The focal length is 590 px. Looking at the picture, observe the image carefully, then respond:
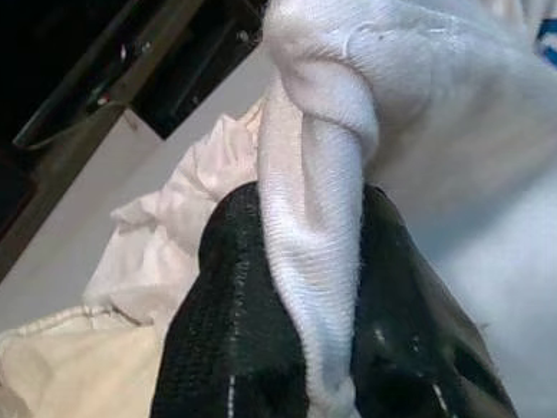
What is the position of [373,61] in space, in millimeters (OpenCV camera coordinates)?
(11, -17, 66)

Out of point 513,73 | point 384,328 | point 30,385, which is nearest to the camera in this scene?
point 384,328

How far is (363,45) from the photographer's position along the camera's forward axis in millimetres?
66

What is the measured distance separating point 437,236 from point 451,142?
24mm

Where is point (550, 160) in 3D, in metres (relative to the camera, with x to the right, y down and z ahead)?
(0.052, -0.009, 0.114)

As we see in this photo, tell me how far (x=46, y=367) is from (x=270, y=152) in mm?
395

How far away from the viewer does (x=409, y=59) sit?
0.227ft

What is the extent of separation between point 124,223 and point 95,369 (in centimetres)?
23.4

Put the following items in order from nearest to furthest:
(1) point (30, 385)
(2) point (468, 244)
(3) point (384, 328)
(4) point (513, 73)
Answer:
1. (3) point (384, 328)
2. (4) point (513, 73)
3. (2) point (468, 244)
4. (1) point (30, 385)

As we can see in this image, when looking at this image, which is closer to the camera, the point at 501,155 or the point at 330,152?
the point at 330,152

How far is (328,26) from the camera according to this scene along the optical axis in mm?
65

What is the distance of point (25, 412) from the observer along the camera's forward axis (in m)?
0.409

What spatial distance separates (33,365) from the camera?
418mm

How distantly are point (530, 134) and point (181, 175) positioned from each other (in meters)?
0.451

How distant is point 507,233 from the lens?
11.6cm

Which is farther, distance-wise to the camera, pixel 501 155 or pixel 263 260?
pixel 501 155

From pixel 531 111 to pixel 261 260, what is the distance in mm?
62

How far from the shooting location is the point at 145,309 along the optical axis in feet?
1.540

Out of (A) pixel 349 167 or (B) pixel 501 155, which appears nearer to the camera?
(A) pixel 349 167

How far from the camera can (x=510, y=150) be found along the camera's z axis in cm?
10.6

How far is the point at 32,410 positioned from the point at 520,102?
393 millimetres

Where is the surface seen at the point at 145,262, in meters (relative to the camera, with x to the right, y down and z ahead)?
(-0.121, 0.048, 0.533)

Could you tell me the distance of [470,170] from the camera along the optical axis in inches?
4.12
